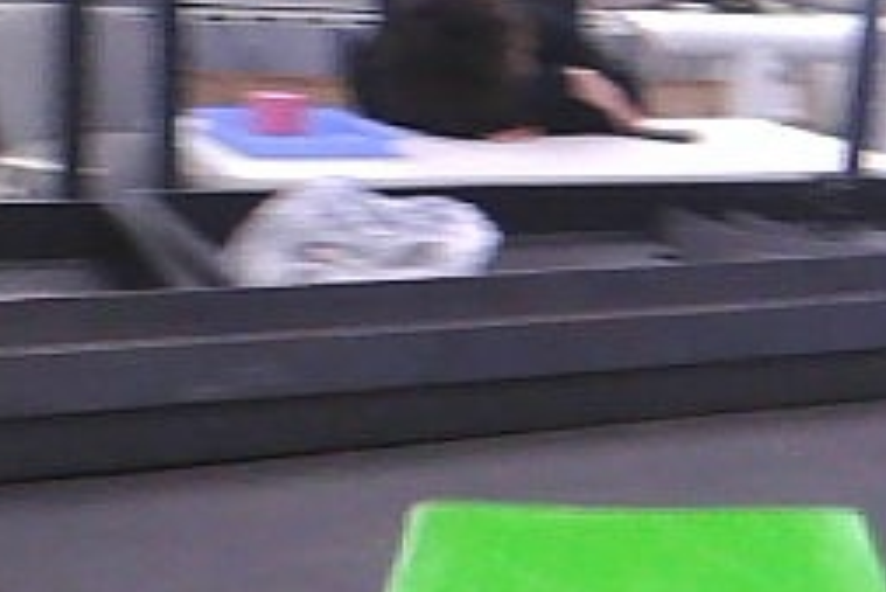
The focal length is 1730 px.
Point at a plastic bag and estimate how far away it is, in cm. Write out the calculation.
Position in the image: (327, 229)
Edge pixels: (231, 236), (493, 222)
Size in the image = sqrt((493 - 231)^2 + (236 - 222)^2) = 262 px
True size ≈ 26.6 cm
Distance from the camera = focal length * true size / size in the image = 1730 * 26.6 / 262 = 175.6 cm
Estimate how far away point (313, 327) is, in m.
1.245
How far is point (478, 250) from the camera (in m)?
1.729
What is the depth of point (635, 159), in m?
2.324
